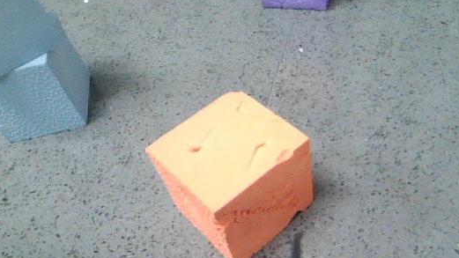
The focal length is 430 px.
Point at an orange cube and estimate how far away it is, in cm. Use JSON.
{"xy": [233, 165], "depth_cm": 21.2}
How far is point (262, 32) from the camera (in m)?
0.376
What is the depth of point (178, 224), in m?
0.266
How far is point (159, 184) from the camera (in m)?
0.287
